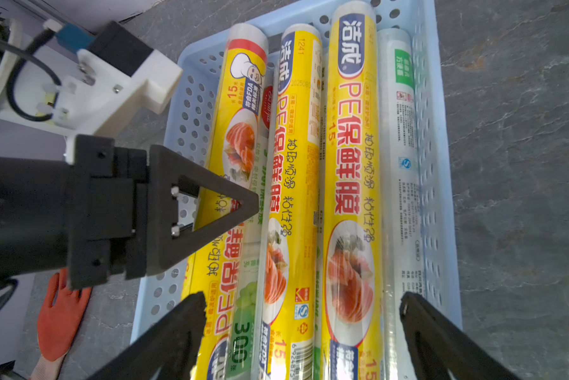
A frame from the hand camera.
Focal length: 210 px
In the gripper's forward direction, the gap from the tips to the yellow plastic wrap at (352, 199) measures 6.3 cm.
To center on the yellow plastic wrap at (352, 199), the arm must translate right.
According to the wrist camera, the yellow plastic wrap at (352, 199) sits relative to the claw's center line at 1.7 cm up.
